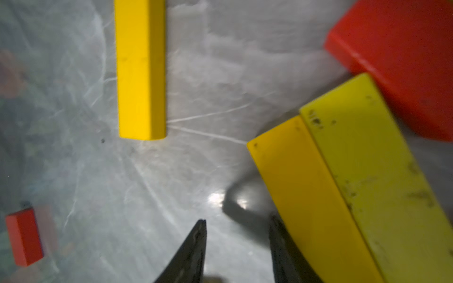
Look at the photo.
How big is the gap between the gripper tips and the red block at (401, 61)? 108mm
Calculate the gripper-frame translation, excluding approach, that aligns the gripper with the yellow block at (355, 171). right by 50mm and up by 47mm
